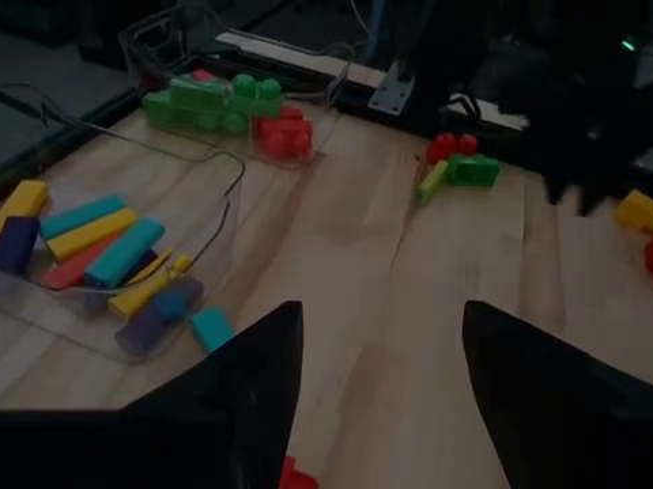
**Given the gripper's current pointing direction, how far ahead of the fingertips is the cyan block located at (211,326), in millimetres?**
217 mm from the fingertips.

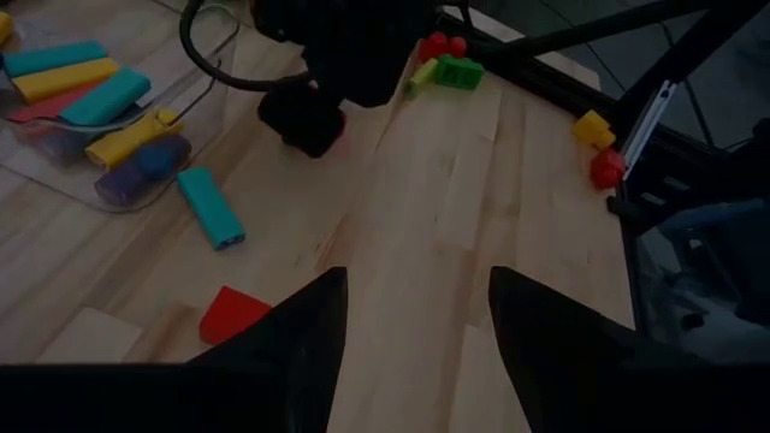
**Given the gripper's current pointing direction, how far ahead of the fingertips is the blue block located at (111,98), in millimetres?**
237 mm from the fingertips.

